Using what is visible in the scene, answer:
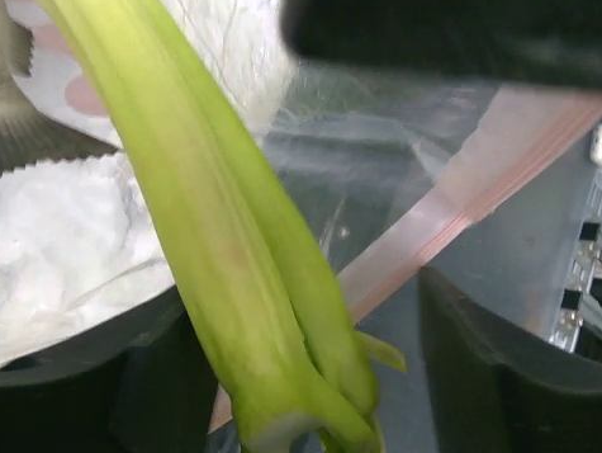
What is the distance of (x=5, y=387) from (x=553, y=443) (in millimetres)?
57

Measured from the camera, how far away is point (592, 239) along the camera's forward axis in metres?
0.709

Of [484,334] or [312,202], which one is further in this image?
[312,202]

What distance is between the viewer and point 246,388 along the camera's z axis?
0.312 ft

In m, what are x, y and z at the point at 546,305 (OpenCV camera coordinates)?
(0.345, 0.110, 0.670)

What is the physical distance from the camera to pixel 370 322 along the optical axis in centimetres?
46.9

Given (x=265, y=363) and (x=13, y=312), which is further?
(x=13, y=312)

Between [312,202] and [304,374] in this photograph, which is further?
[312,202]

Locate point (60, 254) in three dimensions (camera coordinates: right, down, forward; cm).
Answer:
(-14.4, 1.7, 31.1)

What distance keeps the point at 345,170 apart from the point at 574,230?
18.01 inches

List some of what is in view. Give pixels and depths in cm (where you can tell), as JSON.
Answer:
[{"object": "zipper", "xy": [467, 203]}, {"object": "celery", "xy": [186, 196], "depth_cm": 9.6}]

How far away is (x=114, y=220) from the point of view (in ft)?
1.076

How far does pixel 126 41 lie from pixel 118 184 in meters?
0.241

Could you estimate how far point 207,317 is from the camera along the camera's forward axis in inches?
3.81

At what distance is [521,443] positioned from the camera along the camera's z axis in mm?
59

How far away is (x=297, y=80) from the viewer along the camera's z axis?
0.402 meters

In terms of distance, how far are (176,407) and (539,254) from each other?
2.124 ft

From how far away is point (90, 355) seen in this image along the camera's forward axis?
82 millimetres
